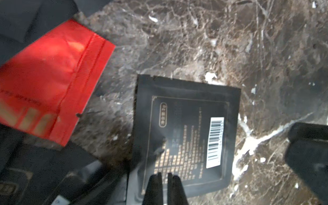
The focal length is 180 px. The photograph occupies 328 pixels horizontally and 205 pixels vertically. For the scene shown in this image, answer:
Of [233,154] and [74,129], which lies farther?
[233,154]

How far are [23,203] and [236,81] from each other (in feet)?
0.498

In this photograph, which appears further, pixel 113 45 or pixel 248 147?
pixel 248 147

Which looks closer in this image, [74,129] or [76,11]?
[76,11]

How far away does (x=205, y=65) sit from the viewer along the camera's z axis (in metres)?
0.131

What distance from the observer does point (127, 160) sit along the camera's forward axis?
0.394 feet

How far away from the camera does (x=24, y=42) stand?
6.9 cm

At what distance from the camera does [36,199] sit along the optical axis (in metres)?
0.098

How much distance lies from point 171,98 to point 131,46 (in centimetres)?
4.2

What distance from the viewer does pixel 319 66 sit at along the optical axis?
190 millimetres

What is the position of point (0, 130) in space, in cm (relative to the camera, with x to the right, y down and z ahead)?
(-7.5, 1.2, 8.6)

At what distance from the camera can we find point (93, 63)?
0.306 ft

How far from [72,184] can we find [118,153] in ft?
0.090

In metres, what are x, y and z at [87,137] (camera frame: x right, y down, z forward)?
(-0.044, 0.018, 0.108)

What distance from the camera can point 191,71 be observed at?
12.7 centimetres

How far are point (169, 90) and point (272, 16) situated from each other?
4.60 inches

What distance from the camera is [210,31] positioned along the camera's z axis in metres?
0.126
